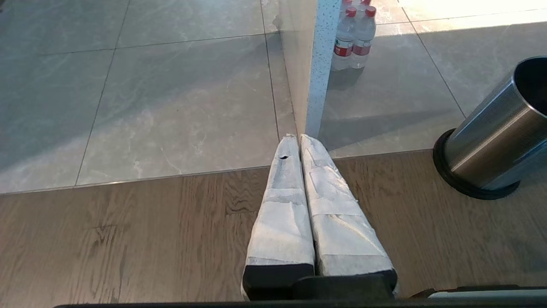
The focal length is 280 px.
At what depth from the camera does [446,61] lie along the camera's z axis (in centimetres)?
104.1

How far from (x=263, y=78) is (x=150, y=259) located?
2.273ft

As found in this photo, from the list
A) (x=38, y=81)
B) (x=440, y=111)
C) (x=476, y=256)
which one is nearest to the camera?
(x=476, y=256)

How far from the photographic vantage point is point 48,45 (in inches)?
45.48

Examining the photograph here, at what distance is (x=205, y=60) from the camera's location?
1.081 m

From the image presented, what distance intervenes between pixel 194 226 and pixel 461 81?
102.8cm

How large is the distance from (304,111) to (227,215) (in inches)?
13.71

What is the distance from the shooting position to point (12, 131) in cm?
93.0

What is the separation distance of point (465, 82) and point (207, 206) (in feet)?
3.234

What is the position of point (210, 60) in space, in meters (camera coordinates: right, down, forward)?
(-0.243, -0.386, 1.083)

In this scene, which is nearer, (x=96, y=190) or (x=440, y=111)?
(x=96, y=190)

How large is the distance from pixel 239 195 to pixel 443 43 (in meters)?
1.005

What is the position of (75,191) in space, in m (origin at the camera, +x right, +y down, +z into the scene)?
(-0.578, 0.095, 0.811)

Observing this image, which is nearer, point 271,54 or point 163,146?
point 163,146

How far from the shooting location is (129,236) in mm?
740

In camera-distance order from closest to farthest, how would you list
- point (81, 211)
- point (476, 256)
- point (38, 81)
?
point (476, 256), point (81, 211), point (38, 81)

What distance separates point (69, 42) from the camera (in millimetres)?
1162

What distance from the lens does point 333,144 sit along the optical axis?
0.868 m

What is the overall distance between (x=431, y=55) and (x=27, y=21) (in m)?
1.734

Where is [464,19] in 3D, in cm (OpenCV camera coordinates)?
(81.3, -59.2, 116.6)

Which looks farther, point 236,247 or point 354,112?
point 354,112

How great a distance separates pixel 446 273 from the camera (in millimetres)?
678

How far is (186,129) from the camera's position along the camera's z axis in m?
0.913
